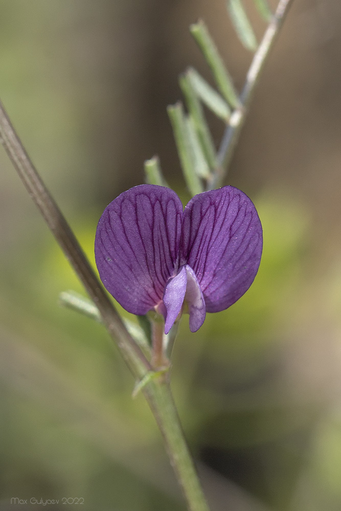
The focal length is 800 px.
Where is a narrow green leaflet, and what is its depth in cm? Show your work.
Pixel: (198, 119)
Endpoints: (183, 74), (214, 167)
Span in the image = √((214 - 183)² + (167 - 74)²) = 98 px
Physical span ≈ 1.2 cm
Distance from the camera = focal length · physical span / span in the image = 800 · 1.2 / 98 = 9.8 cm
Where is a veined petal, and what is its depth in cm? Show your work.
Pixel: (139, 246)
Endpoints: (128, 311), (150, 184)
Span in the image = √((150 - 128)² + (311 - 184)²) = 129 px
Physical span ≈ 1.1 cm
Distance from the camera = focal length · physical span / span in the image = 800 · 1.1 / 129 = 6.8 cm
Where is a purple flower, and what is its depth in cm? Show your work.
Pixel: (179, 252)
Endpoints: (96, 255), (262, 246)
Span in the image = √((262 - 96)² + (255 - 246)²) = 166 px
Physical span ≈ 1.5 cm
Distance from the camera = focal length · physical span / span in the image = 800 · 1.5 / 166 = 7.2 cm
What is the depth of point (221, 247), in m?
0.072
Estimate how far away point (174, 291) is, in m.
0.072
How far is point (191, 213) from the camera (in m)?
0.072
